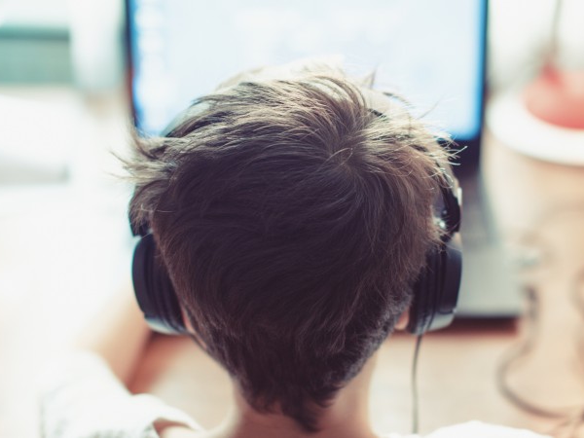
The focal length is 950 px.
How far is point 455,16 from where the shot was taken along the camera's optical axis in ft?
3.32

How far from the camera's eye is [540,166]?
114 cm

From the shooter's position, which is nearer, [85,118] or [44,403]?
[44,403]

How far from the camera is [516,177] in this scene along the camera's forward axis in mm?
1126

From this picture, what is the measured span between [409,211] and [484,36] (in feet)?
1.59

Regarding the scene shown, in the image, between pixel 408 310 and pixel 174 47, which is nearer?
pixel 408 310

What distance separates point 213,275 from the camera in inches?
23.3

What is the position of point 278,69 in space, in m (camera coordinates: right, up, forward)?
(-0.01, 0.10, 0.65)

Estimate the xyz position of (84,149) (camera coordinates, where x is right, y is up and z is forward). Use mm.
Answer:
(-254, 85, 1177)

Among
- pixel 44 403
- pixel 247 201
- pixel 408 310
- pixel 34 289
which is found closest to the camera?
pixel 247 201

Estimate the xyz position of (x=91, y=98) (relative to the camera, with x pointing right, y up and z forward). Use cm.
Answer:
(-26, 16, 125)

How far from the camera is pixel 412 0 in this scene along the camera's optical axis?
1.01 m

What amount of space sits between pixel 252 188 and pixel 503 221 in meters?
0.57

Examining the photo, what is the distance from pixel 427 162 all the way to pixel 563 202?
528 millimetres

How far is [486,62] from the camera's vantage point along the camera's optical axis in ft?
3.36

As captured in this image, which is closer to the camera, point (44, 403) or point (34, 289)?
point (44, 403)

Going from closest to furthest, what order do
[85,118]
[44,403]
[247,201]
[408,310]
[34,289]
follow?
[247,201]
[408,310]
[44,403]
[34,289]
[85,118]

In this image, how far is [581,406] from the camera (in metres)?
0.82

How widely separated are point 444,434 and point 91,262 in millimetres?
462

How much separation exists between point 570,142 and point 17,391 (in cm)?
70

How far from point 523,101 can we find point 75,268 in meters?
0.60

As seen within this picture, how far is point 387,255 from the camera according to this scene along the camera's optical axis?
59 centimetres

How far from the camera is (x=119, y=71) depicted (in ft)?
4.17
